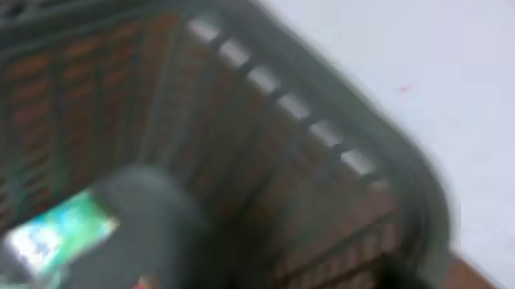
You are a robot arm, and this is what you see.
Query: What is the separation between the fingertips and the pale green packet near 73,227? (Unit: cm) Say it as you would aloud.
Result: Thirty-nine centimetres
